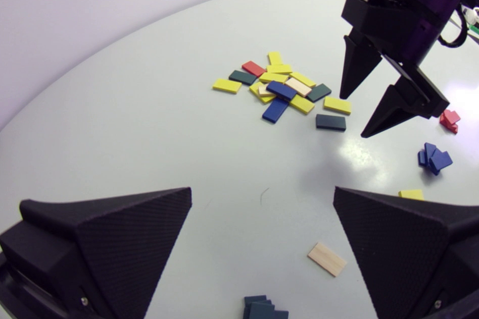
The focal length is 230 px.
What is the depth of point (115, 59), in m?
0.438
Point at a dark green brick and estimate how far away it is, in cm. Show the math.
Pixel: (331, 122)
Edges: (315, 121), (346, 124)
Span in pixels = sqrt((346 - 315)**2 + (124 - 121)**2) = 31 px
Physical span ~ 4.4 cm
Distance from the camera = focal length * physical span / span in pixels = 230 * 4.4 / 31 = 32.6 cm
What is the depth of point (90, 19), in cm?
42.1
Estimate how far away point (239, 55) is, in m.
0.413
